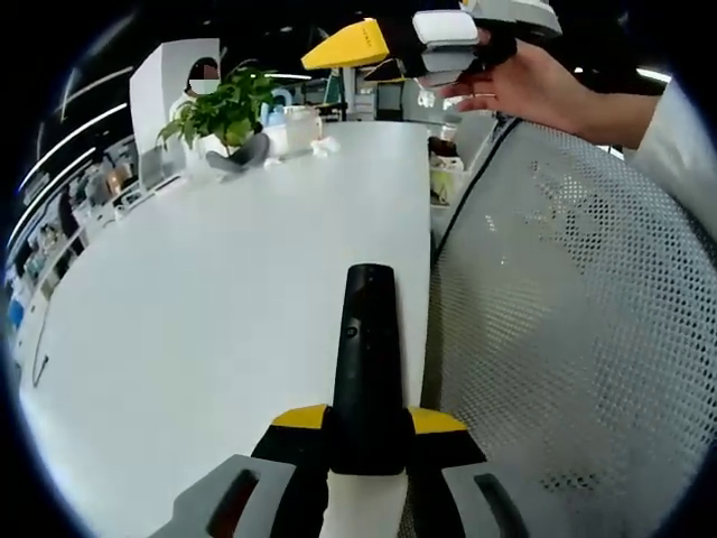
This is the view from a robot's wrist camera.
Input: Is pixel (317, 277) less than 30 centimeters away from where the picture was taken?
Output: yes
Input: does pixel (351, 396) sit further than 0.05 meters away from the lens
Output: yes
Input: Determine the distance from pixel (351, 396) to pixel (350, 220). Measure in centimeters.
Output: 21.1 centimeters
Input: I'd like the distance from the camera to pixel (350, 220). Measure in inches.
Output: 10.6 inches
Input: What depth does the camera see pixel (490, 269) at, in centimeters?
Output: 16.1 centimeters
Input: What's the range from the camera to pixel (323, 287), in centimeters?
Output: 19.2 centimeters
